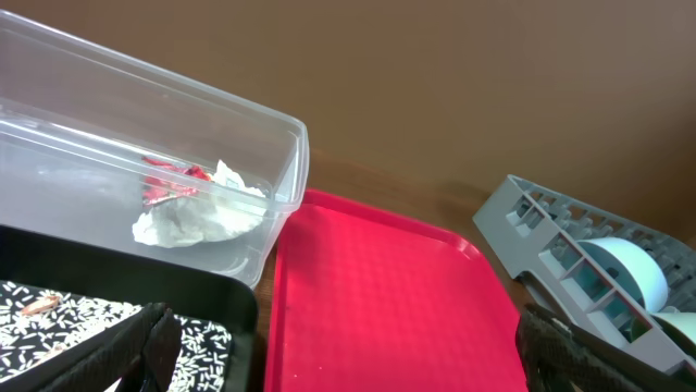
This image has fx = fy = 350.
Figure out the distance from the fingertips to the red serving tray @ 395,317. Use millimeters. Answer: 274 millimeters
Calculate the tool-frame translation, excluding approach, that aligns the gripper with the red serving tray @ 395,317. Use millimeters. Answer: right by 47 millimeters, then down by 190 millimeters
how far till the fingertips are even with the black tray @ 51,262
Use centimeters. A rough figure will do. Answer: 12 centimeters
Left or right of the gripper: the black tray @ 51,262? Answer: left
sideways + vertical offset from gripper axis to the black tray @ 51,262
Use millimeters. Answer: left by 199 millimeters, then down by 71 millimeters
